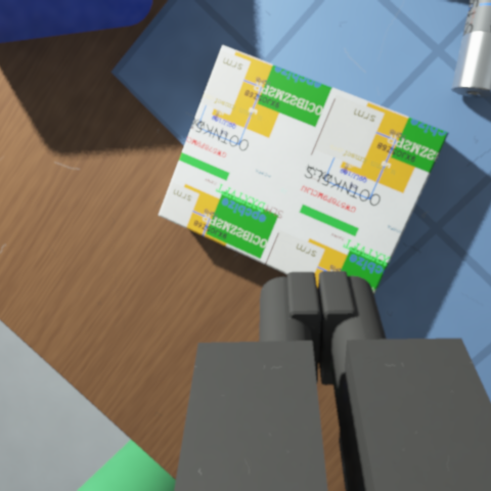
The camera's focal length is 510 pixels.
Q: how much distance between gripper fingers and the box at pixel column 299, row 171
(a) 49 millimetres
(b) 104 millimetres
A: b
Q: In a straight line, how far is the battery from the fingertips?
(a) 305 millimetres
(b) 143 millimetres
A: b
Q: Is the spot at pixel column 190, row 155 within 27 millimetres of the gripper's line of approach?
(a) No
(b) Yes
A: a
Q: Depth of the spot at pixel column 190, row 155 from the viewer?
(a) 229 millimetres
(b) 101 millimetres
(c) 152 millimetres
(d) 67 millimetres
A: a
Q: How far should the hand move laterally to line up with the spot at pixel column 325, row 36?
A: 15 millimetres to the right
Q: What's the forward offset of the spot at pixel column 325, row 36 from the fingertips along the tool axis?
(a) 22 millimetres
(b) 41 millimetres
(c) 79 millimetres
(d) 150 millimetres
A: d
